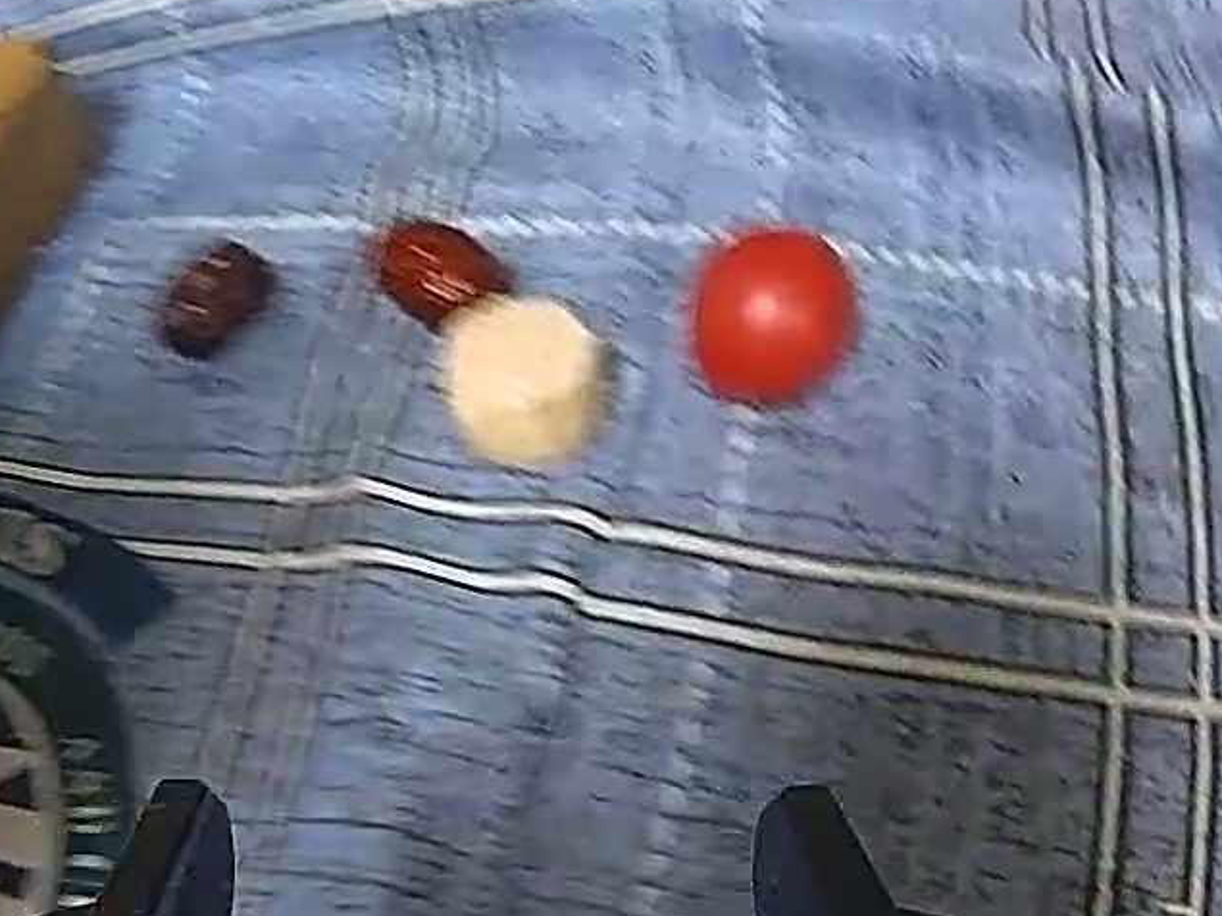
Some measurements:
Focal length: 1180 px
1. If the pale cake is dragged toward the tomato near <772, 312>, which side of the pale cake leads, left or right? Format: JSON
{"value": "right"}
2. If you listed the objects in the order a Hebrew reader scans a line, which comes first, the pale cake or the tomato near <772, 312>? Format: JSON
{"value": "the tomato"}
